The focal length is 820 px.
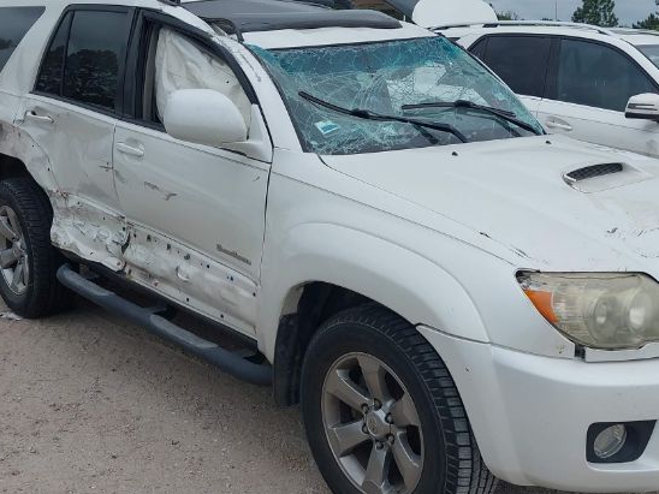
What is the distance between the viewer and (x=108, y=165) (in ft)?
13.3

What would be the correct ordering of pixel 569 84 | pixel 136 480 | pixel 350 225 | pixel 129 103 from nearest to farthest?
pixel 350 225
pixel 136 480
pixel 129 103
pixel 569 84

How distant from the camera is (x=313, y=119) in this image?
128 inches

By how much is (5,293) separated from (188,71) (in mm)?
2181

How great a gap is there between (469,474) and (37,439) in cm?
207

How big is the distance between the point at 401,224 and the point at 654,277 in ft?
2.64

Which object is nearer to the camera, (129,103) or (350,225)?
(350,225)

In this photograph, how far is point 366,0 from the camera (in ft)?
78.8

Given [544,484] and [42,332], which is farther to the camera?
[42,332]

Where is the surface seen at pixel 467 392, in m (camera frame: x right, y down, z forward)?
(0.41, 0.44, 2.44)

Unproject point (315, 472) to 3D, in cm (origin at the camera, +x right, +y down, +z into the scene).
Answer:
(-6, 94, 338)

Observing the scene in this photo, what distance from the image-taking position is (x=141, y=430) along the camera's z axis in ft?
12.3

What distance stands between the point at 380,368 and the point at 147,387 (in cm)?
187

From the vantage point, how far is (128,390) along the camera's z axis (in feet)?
13.7

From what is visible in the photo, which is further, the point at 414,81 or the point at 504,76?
the point at 504,76

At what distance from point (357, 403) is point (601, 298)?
94 cm

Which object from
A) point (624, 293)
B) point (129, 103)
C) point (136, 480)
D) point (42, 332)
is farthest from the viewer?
point (42, 332)

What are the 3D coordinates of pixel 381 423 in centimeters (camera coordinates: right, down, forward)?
(18, 60, 277)

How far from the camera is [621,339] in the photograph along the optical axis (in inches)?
92.5

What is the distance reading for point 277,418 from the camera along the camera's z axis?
3.85m

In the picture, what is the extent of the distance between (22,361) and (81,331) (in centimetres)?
47

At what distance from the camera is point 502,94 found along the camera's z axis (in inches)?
159

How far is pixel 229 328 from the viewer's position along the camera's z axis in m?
3.49
